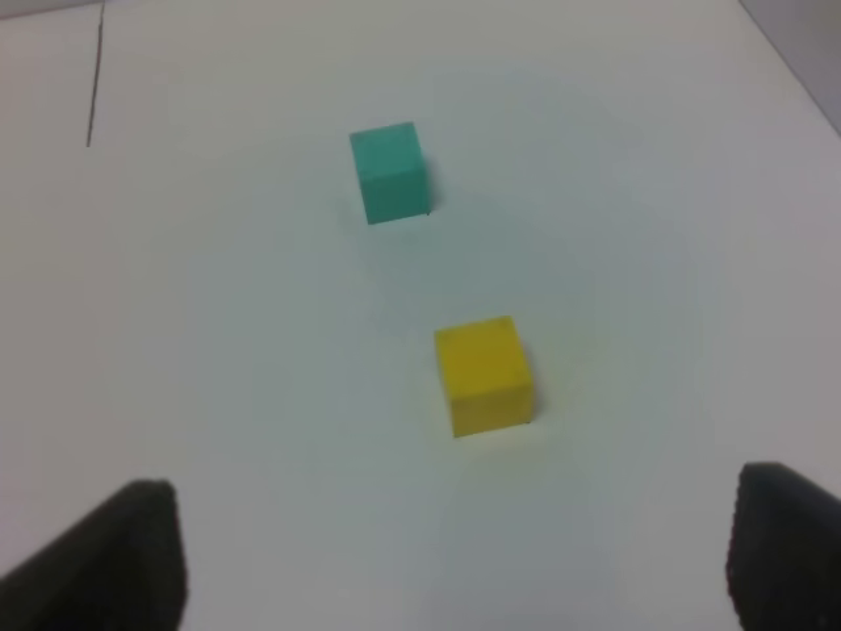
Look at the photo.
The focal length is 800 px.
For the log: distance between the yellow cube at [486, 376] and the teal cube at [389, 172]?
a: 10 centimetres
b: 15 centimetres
b
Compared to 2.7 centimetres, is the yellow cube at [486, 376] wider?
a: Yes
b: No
a
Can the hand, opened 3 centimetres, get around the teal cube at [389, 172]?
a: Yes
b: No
b
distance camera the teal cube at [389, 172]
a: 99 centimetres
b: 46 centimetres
b
